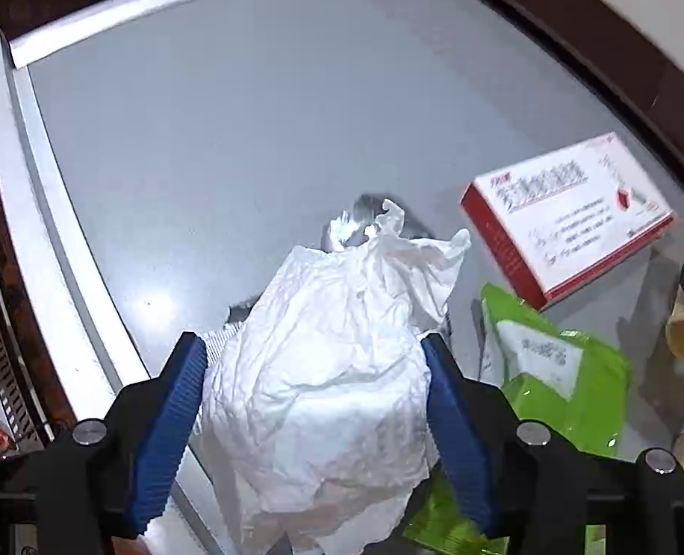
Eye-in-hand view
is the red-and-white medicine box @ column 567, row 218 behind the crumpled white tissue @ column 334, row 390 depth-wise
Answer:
Yes
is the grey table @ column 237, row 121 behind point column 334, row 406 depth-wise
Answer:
Yes
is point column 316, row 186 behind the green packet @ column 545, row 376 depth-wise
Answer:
Yes
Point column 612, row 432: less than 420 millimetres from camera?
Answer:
Yes
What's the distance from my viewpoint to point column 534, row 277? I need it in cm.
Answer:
19.4 centimetres
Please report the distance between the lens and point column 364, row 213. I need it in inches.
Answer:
8.6 inches
